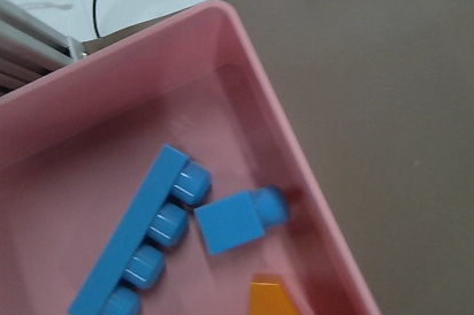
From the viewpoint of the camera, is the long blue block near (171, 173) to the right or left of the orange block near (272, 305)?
left

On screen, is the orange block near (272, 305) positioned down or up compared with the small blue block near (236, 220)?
down

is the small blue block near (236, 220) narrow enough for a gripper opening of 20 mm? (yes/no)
no

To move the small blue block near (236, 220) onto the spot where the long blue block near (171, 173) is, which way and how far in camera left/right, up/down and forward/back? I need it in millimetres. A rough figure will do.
left 43 mm / up 29 mm / forward 10 mm

